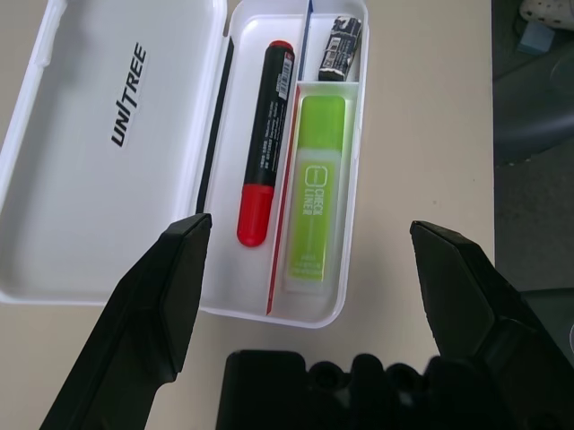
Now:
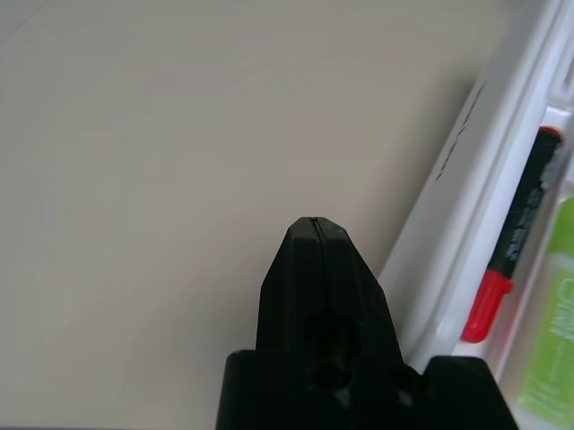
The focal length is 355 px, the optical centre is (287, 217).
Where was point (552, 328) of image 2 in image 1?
[304, 210]
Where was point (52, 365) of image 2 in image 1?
out of view
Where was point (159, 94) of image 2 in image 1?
out of view
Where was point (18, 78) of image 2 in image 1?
out of view
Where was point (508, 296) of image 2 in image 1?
[275, 199]
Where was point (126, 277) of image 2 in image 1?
out of view
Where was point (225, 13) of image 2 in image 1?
out of view
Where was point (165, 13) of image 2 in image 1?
out of view
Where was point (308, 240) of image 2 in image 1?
on the gripper
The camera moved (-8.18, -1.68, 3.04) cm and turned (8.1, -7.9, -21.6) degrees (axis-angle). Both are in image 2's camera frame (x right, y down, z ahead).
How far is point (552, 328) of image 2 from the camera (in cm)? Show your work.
Same point in image 1: (304, 210)
Lens distortion: small
With the camera's turn undone = (304, 210) rotated by (-8.1, 7.9, 21.6) degrees = (345, 276)
Parallax in x = 345 - 552 = -207 px
Pixels from centre = 345 - 287 = 58 px
Depth = (focal length * move right - pixels from centre * move ahead) / parallax = (355 * (-8.18) - 58 * 3.04) / (-207) = (-2903.9 - 176.32) / (-207) = -3080.22 / (-207) = 14.9 cm
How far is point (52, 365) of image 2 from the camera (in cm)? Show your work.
Same point in image 1: out of view, so can't triangulate
Depth by eye ≈ 18.4 cm
